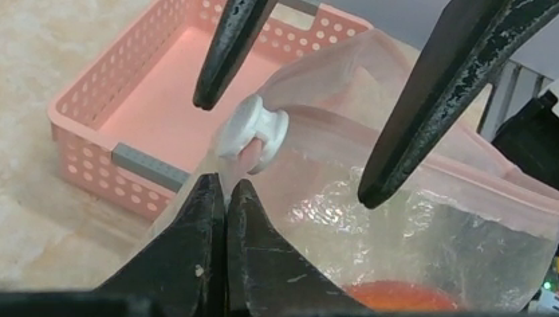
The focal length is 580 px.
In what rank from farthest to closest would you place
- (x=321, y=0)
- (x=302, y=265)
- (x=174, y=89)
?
(x=321, y=0) > (x=174, y=89) > (x=302, y=265)

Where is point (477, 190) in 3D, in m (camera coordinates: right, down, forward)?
(0.064, 0.010, 0.197)

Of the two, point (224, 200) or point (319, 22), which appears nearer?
point (224, 200)

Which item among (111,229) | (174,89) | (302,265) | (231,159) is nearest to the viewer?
(302,265)

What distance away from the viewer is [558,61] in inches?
29.91

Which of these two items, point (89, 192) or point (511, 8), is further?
point (89, 192)

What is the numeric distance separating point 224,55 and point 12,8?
591mm

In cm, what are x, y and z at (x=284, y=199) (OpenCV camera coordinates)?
(0.1, 1.2, 17.5)

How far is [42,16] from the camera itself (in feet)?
2.02

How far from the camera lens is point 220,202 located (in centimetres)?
12.8

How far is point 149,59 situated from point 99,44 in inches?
2.78

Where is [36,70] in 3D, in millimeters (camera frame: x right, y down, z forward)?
(-245, -88, 559)

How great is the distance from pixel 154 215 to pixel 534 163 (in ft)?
0.97

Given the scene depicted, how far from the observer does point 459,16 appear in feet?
0.42

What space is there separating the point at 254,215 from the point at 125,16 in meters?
0.59

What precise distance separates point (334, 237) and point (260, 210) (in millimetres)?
66

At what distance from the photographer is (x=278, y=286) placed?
8.4cm

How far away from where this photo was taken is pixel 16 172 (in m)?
0.47

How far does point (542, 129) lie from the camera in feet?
1.50

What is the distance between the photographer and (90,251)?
44.5cm

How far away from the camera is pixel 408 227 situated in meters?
0.19

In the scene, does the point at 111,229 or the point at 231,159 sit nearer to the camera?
the point at 231,159
